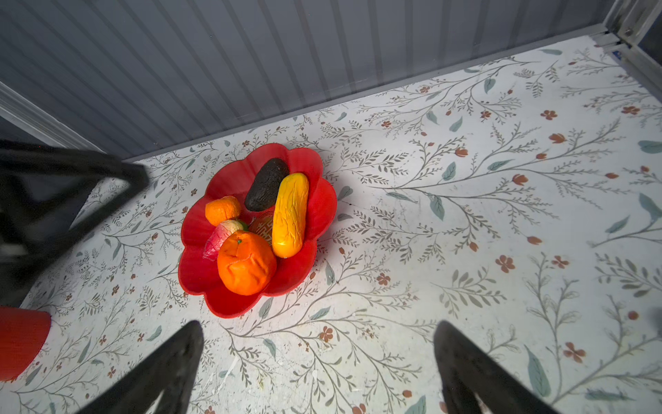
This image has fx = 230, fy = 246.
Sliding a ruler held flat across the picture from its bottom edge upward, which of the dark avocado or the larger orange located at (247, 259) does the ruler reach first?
the larger orange
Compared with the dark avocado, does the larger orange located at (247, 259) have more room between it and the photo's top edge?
yes
